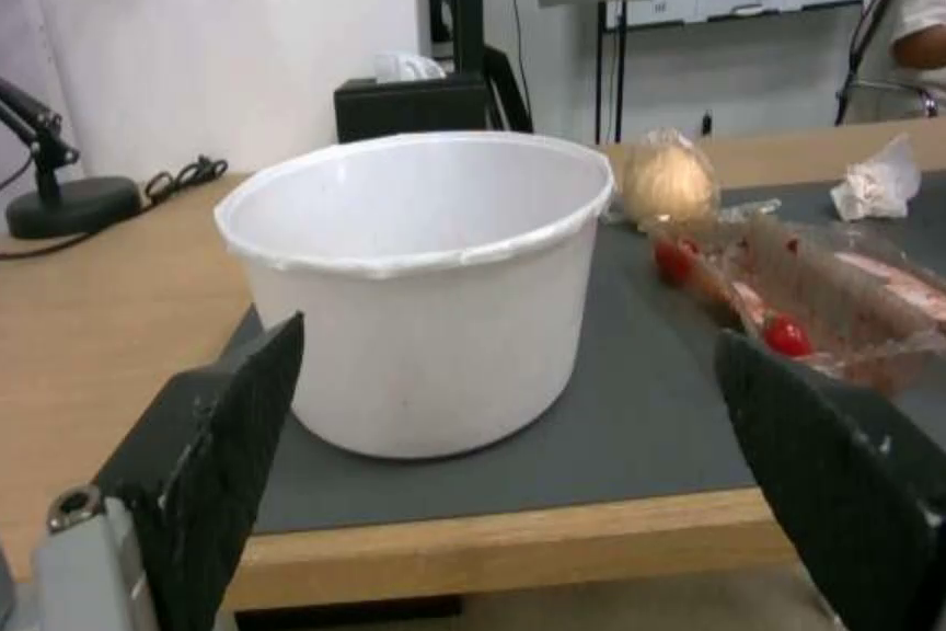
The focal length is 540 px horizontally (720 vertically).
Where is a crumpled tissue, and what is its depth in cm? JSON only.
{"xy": [879, 179], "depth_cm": 50.0}
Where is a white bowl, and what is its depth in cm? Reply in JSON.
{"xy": [422, 279], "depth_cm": 23.6}
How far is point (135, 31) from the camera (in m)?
0.77
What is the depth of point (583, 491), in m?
0.27
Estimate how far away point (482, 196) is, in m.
0.41
